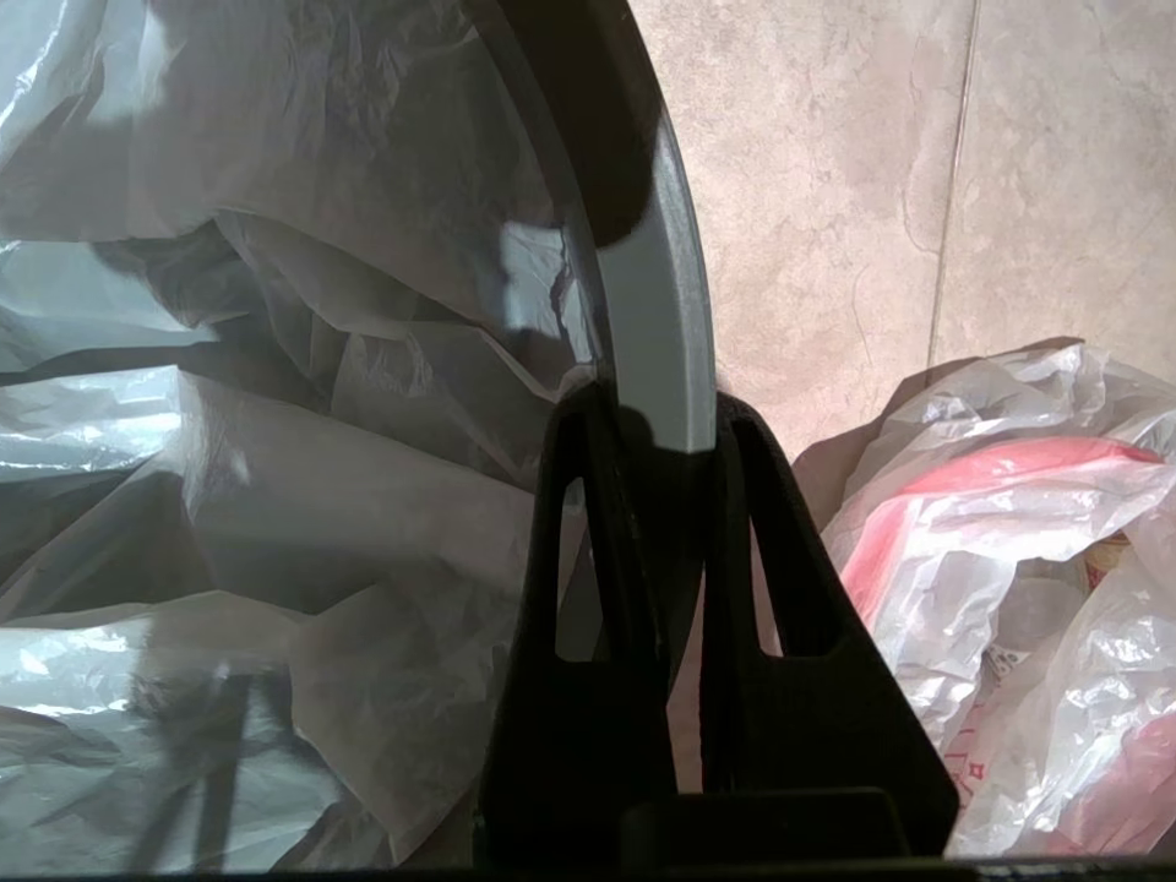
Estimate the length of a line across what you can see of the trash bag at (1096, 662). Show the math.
Real size ~ 22.9 cm
Edge pixels: (977, 363), (1163, 829)
Size in the image = sqrt((1163 - 977)**2 + (829 - 363)**2) = 502 px
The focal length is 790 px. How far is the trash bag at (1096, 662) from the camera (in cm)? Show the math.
Depth = focal length * real size / size in the image = 790 * 22.9 / 502 = 36.0 cm
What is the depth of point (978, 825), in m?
0.33
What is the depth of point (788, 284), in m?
0.40
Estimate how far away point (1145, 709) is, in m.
0.34
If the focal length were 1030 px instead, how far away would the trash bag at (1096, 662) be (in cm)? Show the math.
Depth = focal length * real size / size in the image = 1030 * 22.9 / 502 = 47.0 cm
